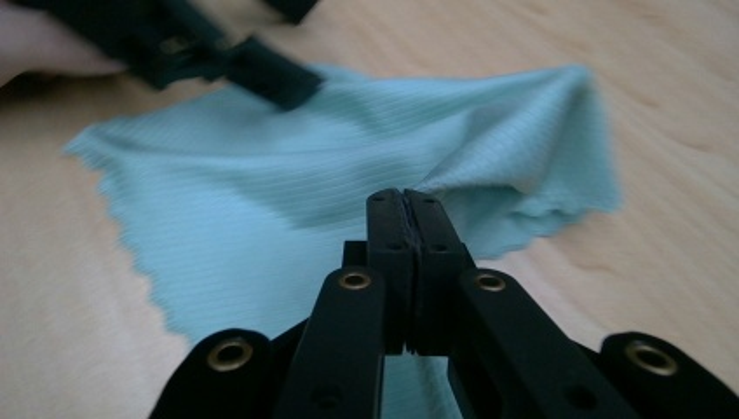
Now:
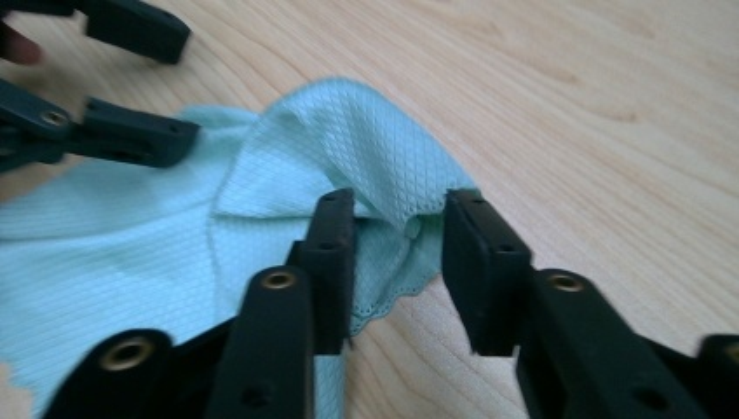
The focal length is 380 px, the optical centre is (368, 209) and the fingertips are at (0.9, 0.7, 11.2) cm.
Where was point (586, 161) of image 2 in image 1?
[657, 177]
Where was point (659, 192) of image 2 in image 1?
[722, 217]
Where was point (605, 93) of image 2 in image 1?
[683, 122]
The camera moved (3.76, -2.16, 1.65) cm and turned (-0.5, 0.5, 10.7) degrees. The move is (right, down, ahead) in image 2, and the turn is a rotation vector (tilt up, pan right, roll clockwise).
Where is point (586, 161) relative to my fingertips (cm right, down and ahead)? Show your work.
In image 1: (657, 177)
Lens distortion: small
With the camera's turn undone = (657, 177) rotated by (0.5, -0.5, -10.7) degrees = (641, 121)
Disparity in x = 641 − 586 = 55 px
Pixels from centre = 641 − 368 = 273 px
Depth = (focal length × move right − pixels from centre × move ahead) / disparity = (380 × 3.76 − 273 × 1.65) / 55 = (1428.8 − 450.45) / 55 = 978.35 / 55 = 17.8 cm
Right of the camera = (x − centre x) × depth / focal length = (586 − 368) × 17.8 / 380 = 10.2 cm
Down from the camera = (y − centre y) × depth / focal length = (161 − 209) × 17.8 / 380 = -2.2 cm
Offset = (right, down, depth) − fingertips = (10.2, -2.2, 17.8) − (0.9, 0.7, 11.2) = (9.3, -2.9, 6.6) cm
Between the fingers? no
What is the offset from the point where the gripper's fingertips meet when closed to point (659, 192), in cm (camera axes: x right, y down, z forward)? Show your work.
In image 1: (722, 217)
Lens distortion: small
With the camera's turn undone = (722, 217) rotated by (0.5, -0.5, -10.7) degrees = (711, 149)
Disparity in x = 711 − 659 = 52 px
Pixels from centre = 711 − 368 = 343 px
Depth = (focal length × move right − pixels from centre × move ahead) / disparity = (380 × 3.76 − 343 × 1.65) / 52 = (1428.8 − 565.95) / 52 = 862.85 / 52 = 16.6 cm
Right of the camera = (x − centre x) × depth / focal length = (659 − 368) × 16.6 / 380 = 12.7 cm
Down from the camera = (y − centre y) × depth / focal length = (192 − 209) × 16.6 / 380 = -0.7 cm
Offset = (right, down, depth) − fingertips = (12.7, -0.7, 16.6) − (0.9, 0.7, 11.2) = (11.8, -1.4, 5.4) cm
Between the fingers? no
